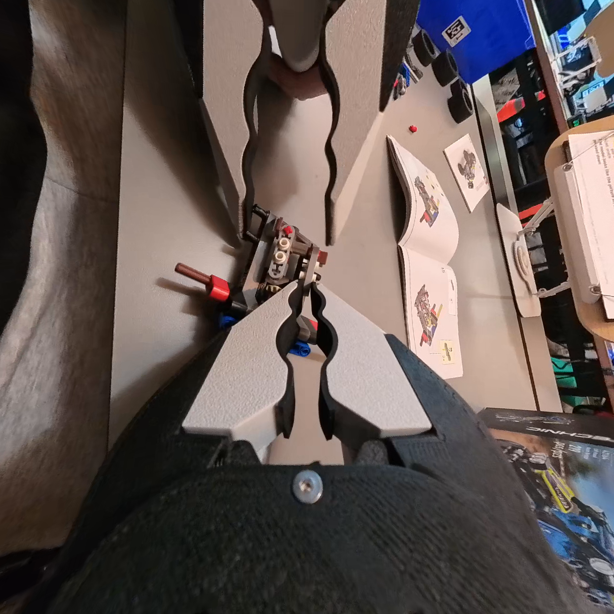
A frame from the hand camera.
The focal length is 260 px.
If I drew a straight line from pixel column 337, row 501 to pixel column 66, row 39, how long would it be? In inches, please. ~11.9 inches
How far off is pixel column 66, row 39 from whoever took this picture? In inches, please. Roughly 6.9 inches.
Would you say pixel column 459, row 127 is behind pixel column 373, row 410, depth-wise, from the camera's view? Yep.
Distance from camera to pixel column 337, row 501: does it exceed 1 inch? Yep.
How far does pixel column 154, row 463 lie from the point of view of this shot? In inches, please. Around 2.2 inches.
